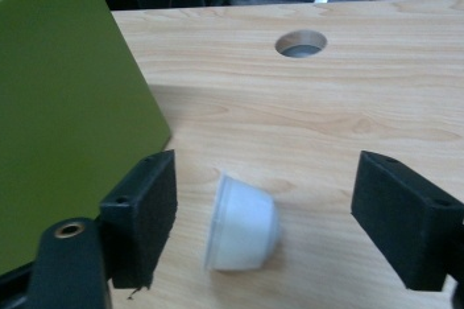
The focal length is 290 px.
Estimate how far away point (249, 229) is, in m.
0.129
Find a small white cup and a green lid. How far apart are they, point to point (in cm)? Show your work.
Small white cup: at (243, 223), depth: about 12.9 cm
Green lid: at (44, 132), depth: about 13.1 cm
Offset in the image plane: about 10.0 cm
Depth offset = 13.1 - 12.9 = 0.2 cm
Straight-line distance = sqrt(offset in the image plane^2 + depth offset^2) = sqrt(10.0^2 + 0.2^2) = 10.0 cm
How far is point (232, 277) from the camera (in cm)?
15.4
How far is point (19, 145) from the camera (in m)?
0.122
